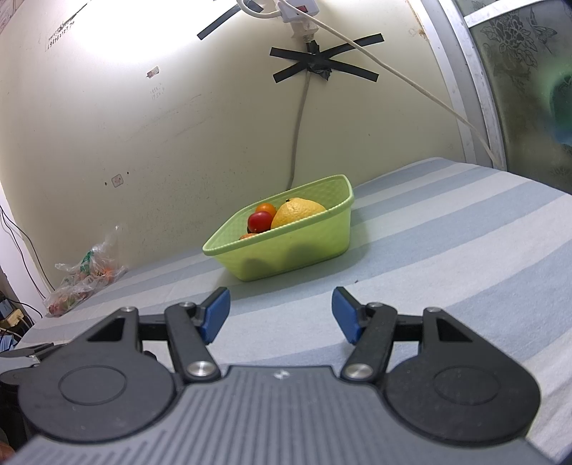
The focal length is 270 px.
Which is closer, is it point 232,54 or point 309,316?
point 309,316

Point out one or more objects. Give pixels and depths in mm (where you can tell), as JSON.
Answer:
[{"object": "light green basket", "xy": [296, 246], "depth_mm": 257}, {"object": "red fruit", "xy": [259, 220], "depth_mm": 302}, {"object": "clear plastic bag", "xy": [84, 277]}, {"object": "big yellow citrus", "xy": [298, 211], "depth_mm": 261}, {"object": "power strip", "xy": [301, 6], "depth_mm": 332}]

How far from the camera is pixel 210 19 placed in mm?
400

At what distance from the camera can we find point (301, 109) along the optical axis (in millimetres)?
462

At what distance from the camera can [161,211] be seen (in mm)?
555

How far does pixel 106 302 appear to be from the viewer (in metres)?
0.436

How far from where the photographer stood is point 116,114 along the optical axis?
0.478 meters

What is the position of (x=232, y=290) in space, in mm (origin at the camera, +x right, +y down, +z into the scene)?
(-53, 67, 289)

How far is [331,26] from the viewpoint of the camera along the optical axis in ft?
1.299

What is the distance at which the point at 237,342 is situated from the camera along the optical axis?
201 mm

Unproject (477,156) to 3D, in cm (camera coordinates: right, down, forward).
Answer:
(40.8, -15.2, 42.5)

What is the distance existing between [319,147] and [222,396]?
0.489 meters

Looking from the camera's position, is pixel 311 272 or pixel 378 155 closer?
pixel 311 272

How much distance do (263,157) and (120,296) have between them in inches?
15.39

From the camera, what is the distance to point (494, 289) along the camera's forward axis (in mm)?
130

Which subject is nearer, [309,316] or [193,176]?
[309,316]

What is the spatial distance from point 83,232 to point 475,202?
0.837 m

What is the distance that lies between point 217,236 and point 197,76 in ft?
1.136
